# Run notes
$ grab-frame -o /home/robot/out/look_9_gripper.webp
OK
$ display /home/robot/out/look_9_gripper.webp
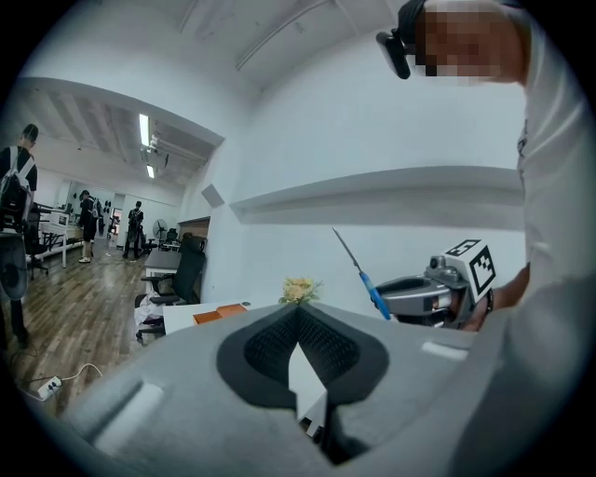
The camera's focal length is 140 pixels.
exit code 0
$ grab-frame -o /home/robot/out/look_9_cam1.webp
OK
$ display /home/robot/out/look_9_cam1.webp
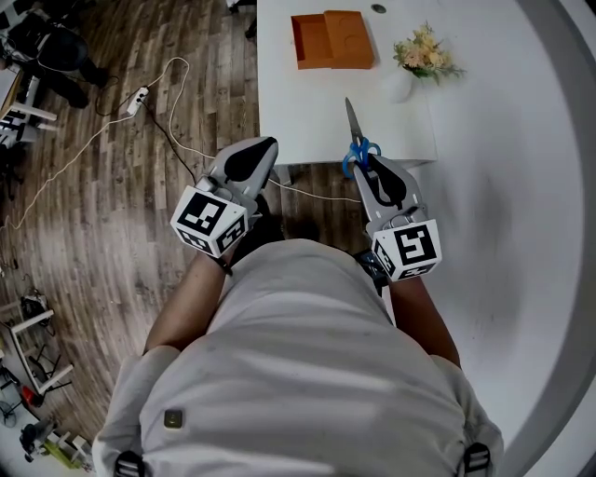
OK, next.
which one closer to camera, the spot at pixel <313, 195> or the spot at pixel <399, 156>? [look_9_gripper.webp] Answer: spot at pixel <399, 156>
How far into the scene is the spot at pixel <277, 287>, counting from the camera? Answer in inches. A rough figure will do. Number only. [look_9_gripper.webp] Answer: 33
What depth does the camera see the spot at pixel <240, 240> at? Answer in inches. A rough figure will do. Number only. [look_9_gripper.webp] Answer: 48
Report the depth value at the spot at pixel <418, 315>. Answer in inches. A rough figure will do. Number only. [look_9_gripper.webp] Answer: 6
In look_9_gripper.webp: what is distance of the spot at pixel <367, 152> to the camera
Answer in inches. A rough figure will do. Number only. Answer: 18
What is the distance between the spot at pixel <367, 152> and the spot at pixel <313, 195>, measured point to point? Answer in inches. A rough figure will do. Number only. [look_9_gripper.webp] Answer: 15
